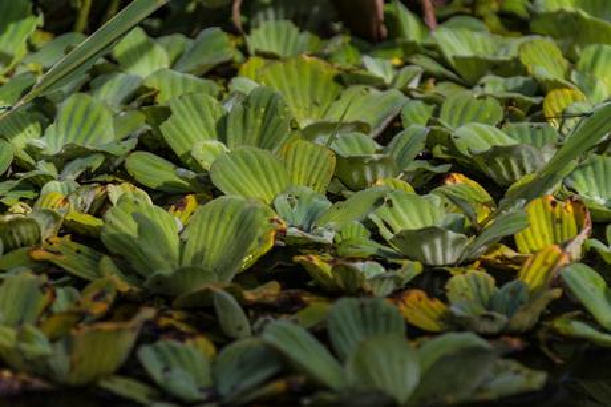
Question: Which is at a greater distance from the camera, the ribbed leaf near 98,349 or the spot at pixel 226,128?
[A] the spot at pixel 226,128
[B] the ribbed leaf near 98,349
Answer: A

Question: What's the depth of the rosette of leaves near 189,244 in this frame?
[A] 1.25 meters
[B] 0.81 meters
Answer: A

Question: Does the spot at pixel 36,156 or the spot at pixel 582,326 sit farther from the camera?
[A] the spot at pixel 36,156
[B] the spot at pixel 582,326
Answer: A

